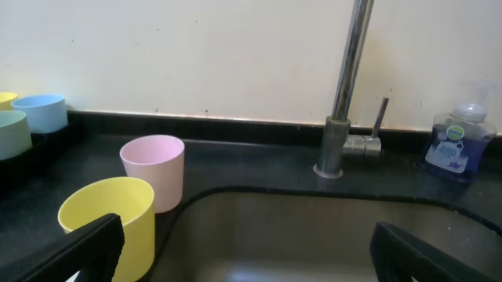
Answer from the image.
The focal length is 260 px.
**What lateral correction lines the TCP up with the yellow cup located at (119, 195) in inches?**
5.4 in to the left

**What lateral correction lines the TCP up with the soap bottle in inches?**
11.8 in to the right

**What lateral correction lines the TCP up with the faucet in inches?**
4.6 in to the right

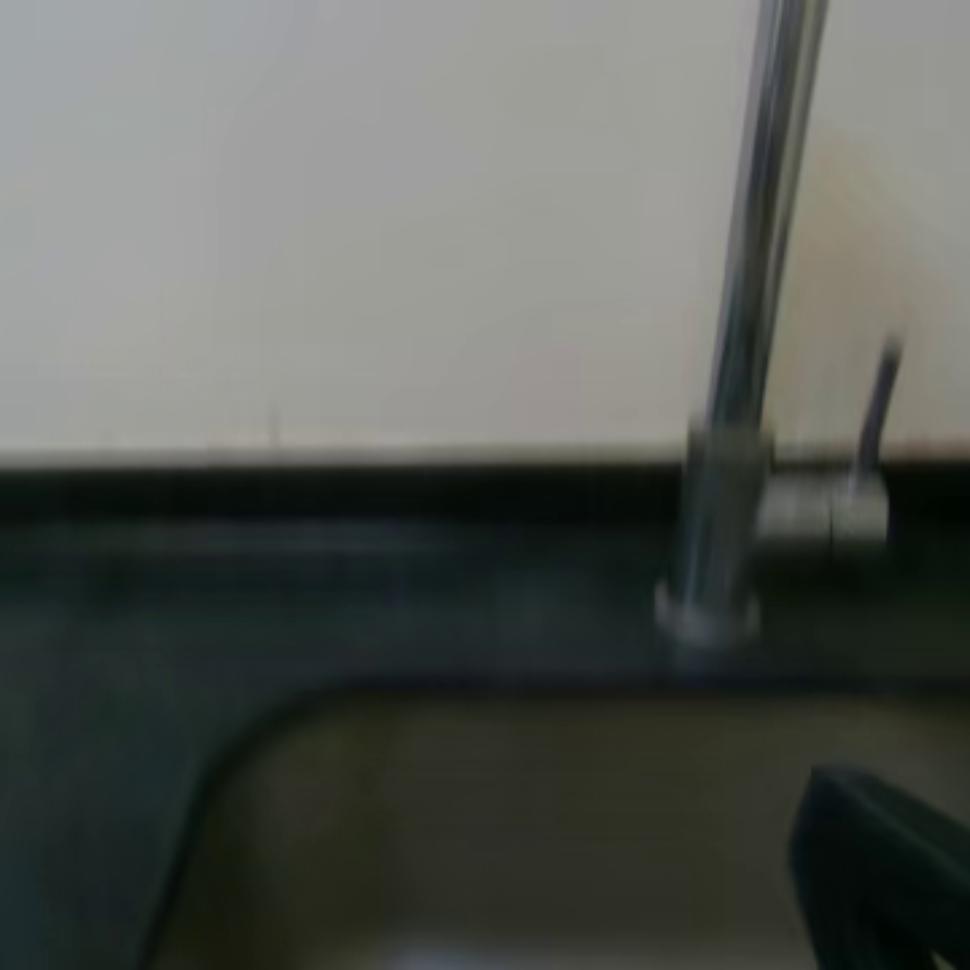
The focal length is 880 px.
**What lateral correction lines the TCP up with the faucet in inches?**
5.2 in to the right

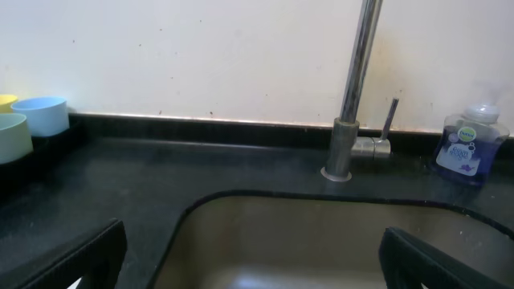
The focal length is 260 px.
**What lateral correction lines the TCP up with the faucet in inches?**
4.6 in to the right

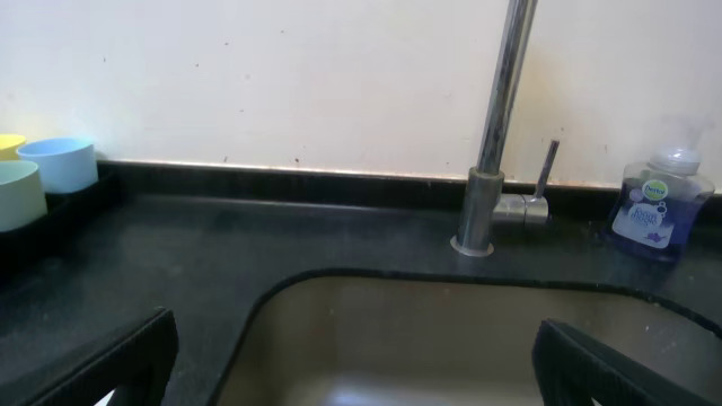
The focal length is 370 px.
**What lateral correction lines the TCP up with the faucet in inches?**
4.6 in to the right

